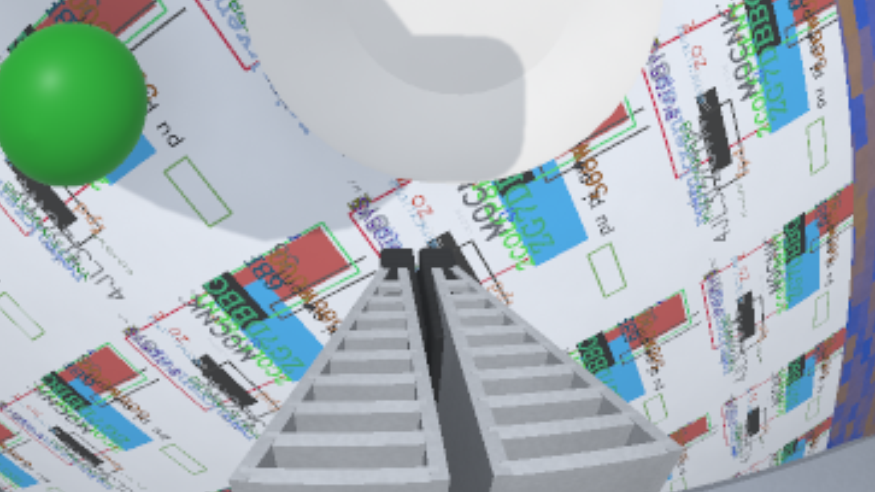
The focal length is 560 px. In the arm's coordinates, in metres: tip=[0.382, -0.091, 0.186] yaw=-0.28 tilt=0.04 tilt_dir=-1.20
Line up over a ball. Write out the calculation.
Ball: at (68, 104)
Spot straight below the gripper: (378, 86)
Gap right in the image ≈ -0.111 m
Gap up in the image ≈ 0.016 m (as if seen from straight overhead; perspective puts the point's pixel below the landing spot)
Image right, in the arm's axes = (cos(yaw), sin(yaw)) = (cos(-0.28), sin(-0.28)) = (0.961, -0.276)
Image up, in the arm's axes = (-sin(yaw), cos(yaw)) = (0.276, 0.961)
Move = gap right · image right + gap up · image up = -0.111 · (0.961, -0.276) + 0.016 · (0.276, 0.961) = (-0.102, 0.046) m
Target = tip + move = (0.382, -0.091) + (-0.102, 0.046) = (0.280, -0.045) m
Distance to move = √((-0.102)² + 0.046²) = 0.112 m
Lined up before moving (within 0.02 m)? 0.112 ≥ 0.02, so no
